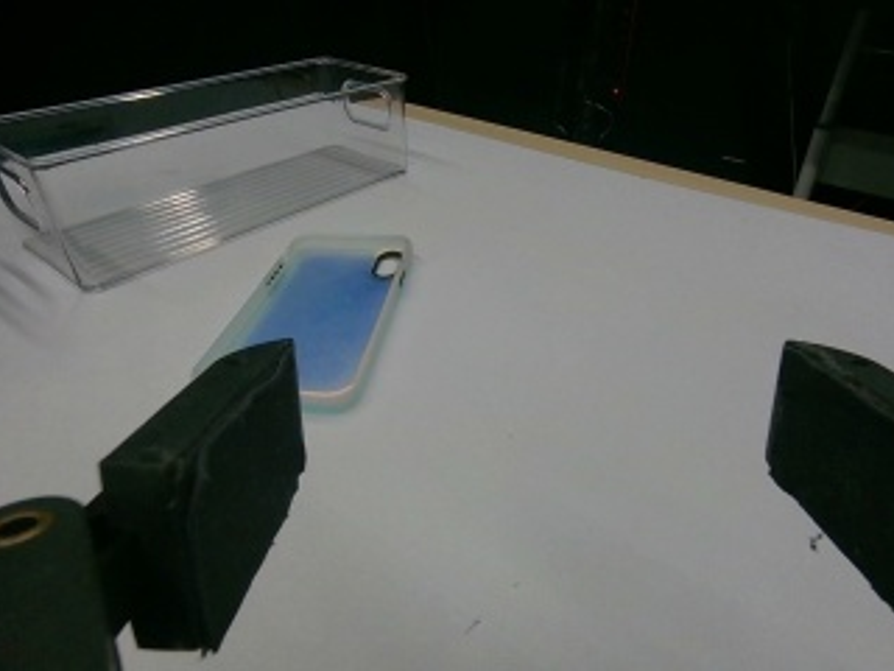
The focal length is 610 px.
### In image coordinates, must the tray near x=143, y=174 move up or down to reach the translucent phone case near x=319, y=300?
Down

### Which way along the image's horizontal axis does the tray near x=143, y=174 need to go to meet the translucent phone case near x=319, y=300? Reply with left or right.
Right

